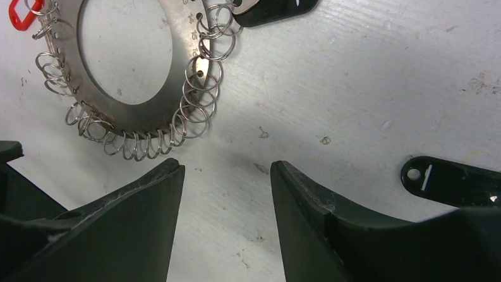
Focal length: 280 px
1. Should the end effector go left or right so it's aligned with the red plastic tag? Return JSON.
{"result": "left"}
2. Teleop check — nudging the hand 30 centimetres forward, would it still be short of the red plastic tag? Return JSON.
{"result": false}
